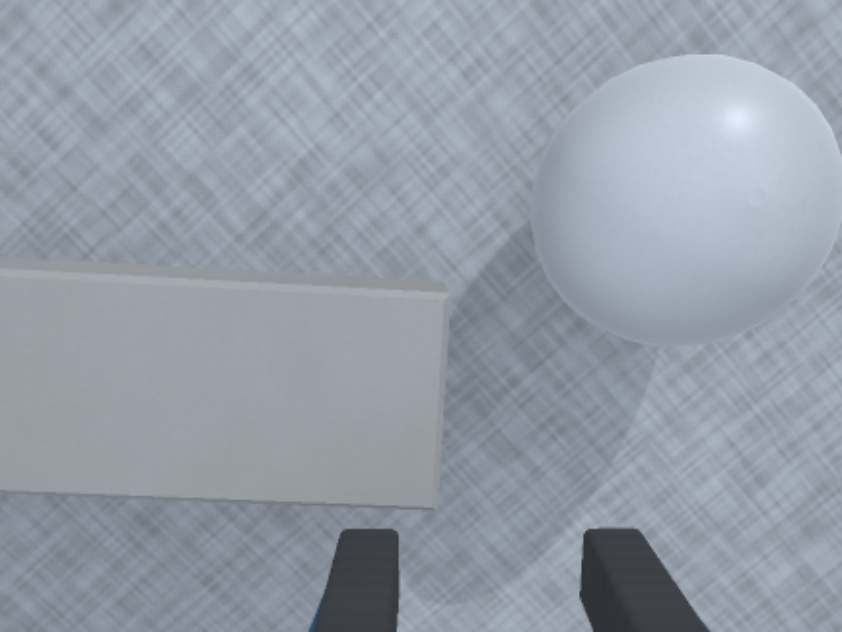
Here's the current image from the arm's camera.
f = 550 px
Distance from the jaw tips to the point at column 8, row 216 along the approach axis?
3.5 centimeters.
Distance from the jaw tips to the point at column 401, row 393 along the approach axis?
0.9 centimeters.
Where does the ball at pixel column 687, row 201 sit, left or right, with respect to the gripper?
Right.
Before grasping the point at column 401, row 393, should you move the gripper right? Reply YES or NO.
NO.
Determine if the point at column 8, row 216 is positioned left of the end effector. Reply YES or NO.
YES.
